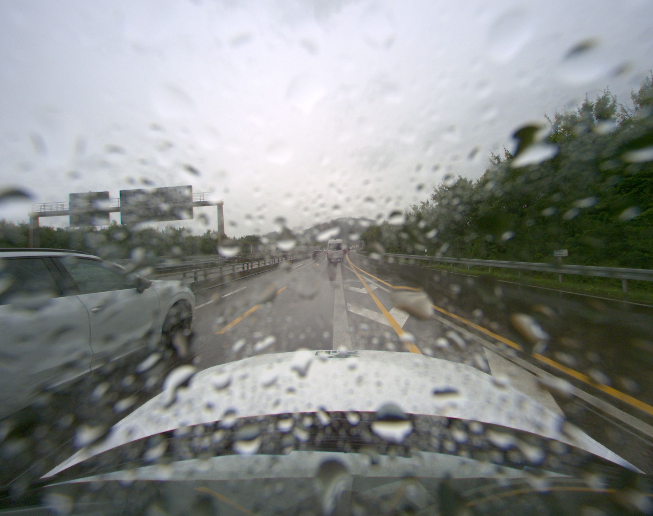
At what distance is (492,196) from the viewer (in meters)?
18.3

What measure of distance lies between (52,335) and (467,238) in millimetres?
23467

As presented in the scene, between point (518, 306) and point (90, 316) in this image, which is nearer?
point (90, 316)

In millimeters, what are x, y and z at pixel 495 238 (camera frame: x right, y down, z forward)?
(12011, -1396, 18514)

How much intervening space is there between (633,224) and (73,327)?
16.8 metres

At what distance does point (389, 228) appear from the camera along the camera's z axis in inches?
1878

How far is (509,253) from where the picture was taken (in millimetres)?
17031

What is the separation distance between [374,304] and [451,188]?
20171 mm

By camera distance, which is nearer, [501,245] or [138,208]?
[501,245]

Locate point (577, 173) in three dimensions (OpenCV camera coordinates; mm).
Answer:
(12136, -4017, 12419)

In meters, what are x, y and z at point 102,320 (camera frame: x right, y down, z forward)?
(-2.40, 0.66, 2.98)

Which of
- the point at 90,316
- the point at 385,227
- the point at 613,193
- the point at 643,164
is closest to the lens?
the point at 90,316

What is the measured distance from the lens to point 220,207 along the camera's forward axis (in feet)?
107

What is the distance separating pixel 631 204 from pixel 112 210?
4484 centimetres

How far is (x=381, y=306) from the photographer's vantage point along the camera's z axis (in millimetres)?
7011

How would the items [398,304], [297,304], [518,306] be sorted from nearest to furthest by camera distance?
1. [398,304]
2. [297,304]
3. [518,306]

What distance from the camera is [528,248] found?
15.0m

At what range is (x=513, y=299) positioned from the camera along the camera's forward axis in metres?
16.7

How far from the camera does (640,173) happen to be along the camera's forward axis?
32.5 feet

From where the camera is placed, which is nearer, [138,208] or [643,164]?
[643,164]

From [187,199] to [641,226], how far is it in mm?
38212

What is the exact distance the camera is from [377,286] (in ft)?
34.8

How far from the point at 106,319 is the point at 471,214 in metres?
23.6
